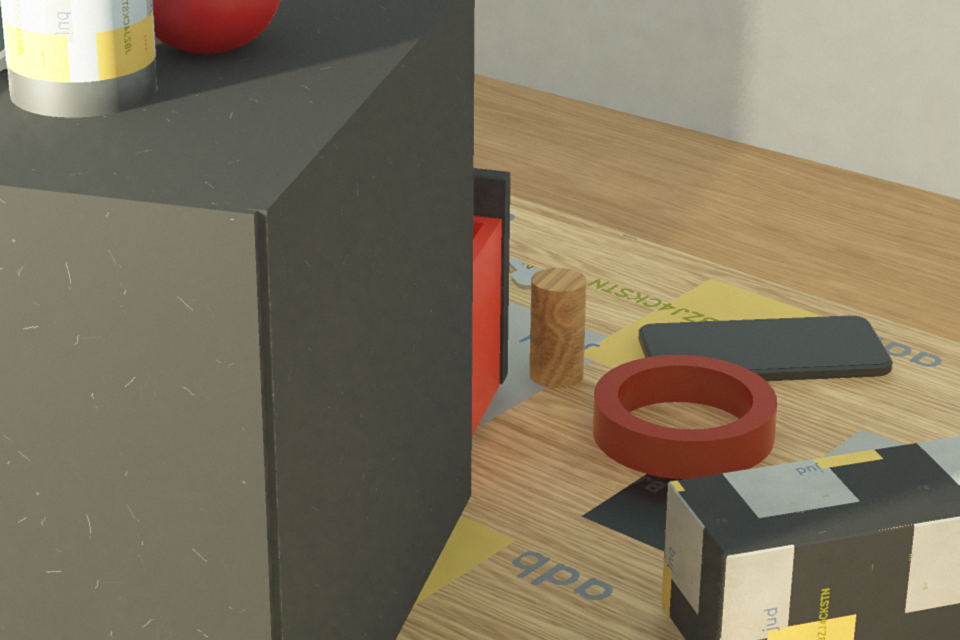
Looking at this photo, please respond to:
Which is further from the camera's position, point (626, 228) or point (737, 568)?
point (626, 228)

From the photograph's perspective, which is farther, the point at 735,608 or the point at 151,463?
the point at 735,608

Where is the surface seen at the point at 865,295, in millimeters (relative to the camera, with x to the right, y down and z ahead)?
(637, -41, 3619)

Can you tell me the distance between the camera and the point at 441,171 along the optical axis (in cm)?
103.2

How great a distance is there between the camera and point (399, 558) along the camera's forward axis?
1043mm

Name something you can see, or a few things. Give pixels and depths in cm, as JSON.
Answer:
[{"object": "cylinder", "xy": [557, 327], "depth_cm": 127.1}]

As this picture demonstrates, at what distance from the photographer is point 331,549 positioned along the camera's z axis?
928 mm

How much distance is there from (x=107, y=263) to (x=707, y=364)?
52.5cm

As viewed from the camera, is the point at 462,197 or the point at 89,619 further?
the point at 462,197

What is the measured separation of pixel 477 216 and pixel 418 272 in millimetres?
221

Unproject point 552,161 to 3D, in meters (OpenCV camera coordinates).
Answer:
(0.137, -0.300, 4.140)

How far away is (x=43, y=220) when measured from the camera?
0.82 meters

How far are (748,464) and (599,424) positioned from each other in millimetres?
85

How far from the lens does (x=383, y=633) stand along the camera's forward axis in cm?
103.0

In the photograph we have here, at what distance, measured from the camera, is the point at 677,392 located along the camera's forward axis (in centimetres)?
127.1

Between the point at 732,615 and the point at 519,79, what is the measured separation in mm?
3562

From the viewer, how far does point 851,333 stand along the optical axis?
1338mm

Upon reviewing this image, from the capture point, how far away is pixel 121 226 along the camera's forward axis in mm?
809
